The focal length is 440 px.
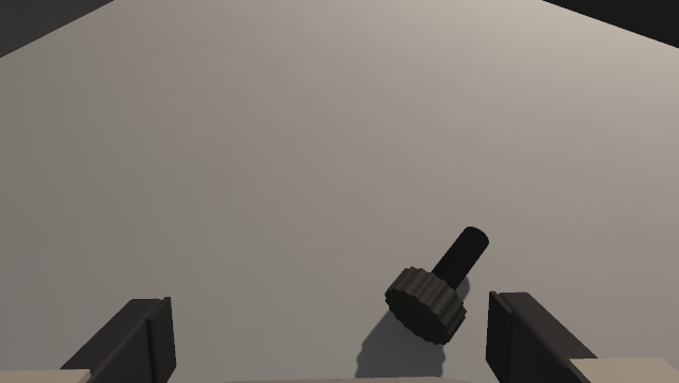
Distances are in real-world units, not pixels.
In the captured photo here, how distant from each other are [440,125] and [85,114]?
0.261 m

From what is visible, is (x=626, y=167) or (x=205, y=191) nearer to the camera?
(x=205, y=191)

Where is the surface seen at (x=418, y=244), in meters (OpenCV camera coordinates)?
(0.048, 0.032, 0.264)

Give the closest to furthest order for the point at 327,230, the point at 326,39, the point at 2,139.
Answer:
1. the point at 327,230
2. the point at 2,139
3. the point at 326,39

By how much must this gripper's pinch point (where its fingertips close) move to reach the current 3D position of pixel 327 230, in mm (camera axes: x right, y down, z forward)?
(-5, -19, 130)

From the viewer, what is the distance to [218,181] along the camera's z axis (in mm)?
287

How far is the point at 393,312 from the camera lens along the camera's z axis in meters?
0.238

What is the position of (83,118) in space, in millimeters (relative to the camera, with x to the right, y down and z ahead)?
(-185, -53, 317)

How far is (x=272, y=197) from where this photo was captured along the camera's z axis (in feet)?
0.922

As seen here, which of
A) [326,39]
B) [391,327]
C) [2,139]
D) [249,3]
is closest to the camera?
[391,327]

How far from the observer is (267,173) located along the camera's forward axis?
0.292 m

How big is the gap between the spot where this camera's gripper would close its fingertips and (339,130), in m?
0.201

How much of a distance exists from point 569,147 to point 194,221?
265 millimetres

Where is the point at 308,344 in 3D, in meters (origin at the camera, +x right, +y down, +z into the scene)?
(-0.016, 0.079, 0.226)

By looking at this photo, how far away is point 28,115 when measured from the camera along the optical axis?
0.317 m

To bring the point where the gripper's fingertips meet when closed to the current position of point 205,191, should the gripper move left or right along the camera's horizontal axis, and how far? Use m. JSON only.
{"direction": "left", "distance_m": 0.083}

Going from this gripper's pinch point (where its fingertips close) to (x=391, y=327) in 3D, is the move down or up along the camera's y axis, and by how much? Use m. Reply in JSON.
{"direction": "down", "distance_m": 0.029}

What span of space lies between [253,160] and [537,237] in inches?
7.49

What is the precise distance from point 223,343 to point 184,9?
315 mm

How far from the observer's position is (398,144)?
0.313 metres

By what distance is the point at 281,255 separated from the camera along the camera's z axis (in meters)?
0.256

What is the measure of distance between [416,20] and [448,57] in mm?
59

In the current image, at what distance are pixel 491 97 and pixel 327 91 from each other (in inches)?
5.10

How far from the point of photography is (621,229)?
10.86 inches

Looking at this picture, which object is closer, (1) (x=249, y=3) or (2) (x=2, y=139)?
(2) (x=2, y=139)

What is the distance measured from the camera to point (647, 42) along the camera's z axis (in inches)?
15.75
